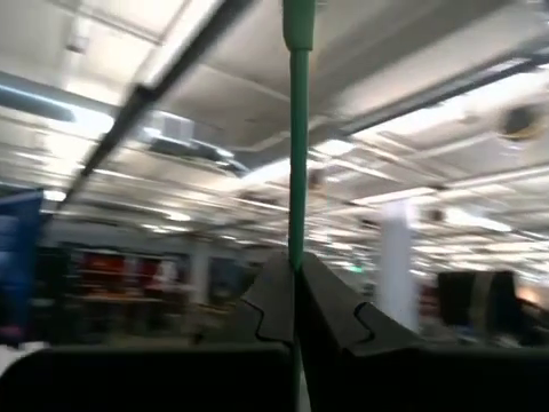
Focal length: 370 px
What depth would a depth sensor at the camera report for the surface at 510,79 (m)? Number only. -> 2.75
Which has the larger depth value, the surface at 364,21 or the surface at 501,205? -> surface at 501,205
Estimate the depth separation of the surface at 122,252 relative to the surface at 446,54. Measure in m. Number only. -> 2.16
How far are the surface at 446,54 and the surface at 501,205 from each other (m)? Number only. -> 2.76
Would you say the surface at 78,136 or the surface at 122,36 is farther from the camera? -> surface at 78,136
